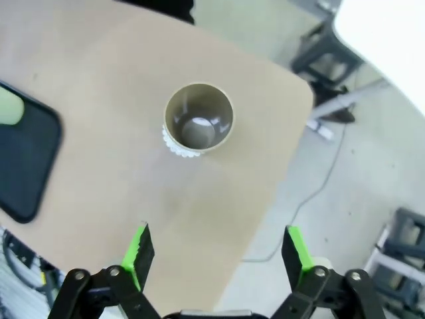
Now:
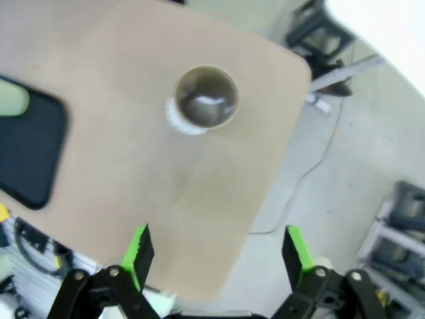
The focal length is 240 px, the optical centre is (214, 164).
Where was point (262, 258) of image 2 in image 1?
[257, 286]
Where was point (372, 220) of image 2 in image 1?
[371, 247]
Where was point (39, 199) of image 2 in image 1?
[27, 212]
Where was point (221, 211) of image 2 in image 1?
[214, 239]
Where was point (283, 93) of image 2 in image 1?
[285, 117]
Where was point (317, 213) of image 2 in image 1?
[316, 241]
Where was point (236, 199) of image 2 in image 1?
[230, 227]
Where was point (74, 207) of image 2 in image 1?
[62, 223]
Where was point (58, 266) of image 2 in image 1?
[44, 282]
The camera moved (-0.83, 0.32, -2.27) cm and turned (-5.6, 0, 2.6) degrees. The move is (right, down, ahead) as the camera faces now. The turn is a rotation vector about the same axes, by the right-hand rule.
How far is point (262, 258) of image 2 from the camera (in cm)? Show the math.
In image 1: (257, 286)
Lens distortion: too large to triangulate
Depth ≈ 139.1 cm
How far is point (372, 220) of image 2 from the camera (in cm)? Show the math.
In image 1: (371, 247)
Lens distortion: too large to triangulate
Depth ≈ 144.5 cm
